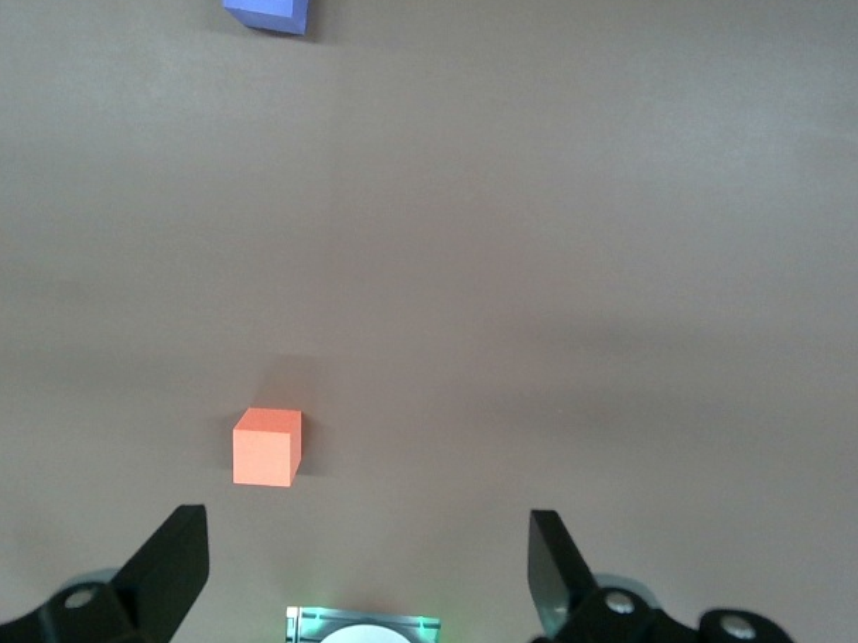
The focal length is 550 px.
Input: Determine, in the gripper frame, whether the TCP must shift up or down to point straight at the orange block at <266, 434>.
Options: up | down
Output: down
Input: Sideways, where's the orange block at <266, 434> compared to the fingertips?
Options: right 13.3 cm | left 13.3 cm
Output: left 13.3 cm
